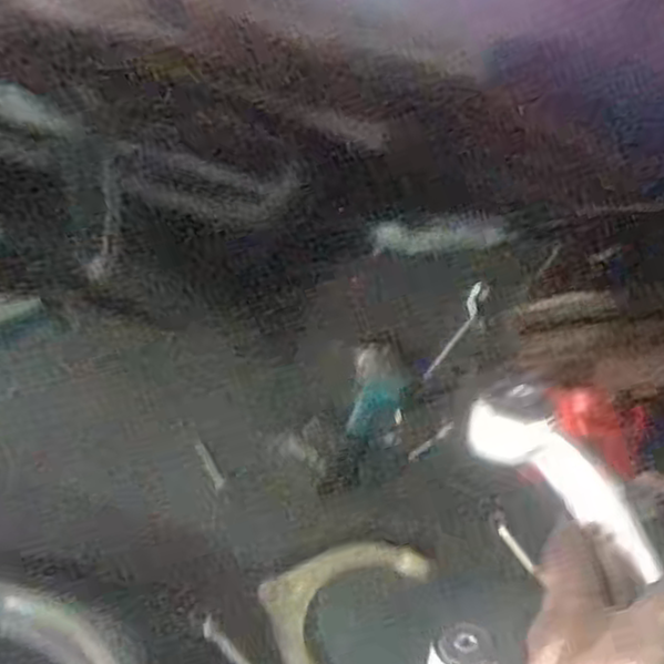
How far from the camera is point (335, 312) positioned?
146.4cm

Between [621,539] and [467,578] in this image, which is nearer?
[621,539]

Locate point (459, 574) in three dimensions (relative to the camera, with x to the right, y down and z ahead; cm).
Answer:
(21.6, 41.2, 139.1)

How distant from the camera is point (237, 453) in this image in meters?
1.453

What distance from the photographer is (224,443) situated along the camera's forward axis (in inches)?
57.36

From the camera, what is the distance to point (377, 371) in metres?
1.466

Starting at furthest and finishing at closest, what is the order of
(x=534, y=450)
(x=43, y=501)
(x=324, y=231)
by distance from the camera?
(x=324, y=231), (x=43, y=501), (x=534, y=450)

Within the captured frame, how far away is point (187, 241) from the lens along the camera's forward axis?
55.86 inches

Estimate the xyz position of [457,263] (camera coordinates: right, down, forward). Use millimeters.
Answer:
(221, -118, 1482)

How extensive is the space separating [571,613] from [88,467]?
1069 millimetres

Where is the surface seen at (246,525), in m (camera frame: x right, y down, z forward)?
(-0.146, 0.335, 1.454)

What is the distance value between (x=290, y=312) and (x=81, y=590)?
0.551 m

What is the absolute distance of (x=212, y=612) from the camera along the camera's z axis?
55.56 inches

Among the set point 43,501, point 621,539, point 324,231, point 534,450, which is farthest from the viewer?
point 324,231

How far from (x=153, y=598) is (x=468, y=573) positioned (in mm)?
520

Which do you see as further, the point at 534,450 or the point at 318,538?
the point at 318,538

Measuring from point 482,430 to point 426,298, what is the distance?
3.160 feet

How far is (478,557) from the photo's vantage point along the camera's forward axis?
1398 millimetres

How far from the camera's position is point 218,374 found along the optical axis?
4.715ft

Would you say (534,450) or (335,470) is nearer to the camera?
(534,450)

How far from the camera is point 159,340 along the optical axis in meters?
1.420

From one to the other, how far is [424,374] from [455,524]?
0.268m

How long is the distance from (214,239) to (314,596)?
60.8 cm
